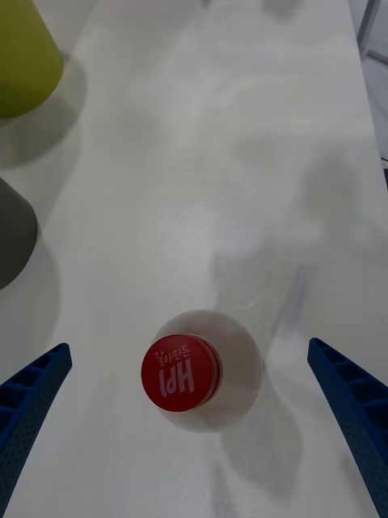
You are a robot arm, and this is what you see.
check: width of the red cap < 0.67 inches?
Answer:
Nope.
What is the depth value of the red cap?
Answer:
5.0 inches.
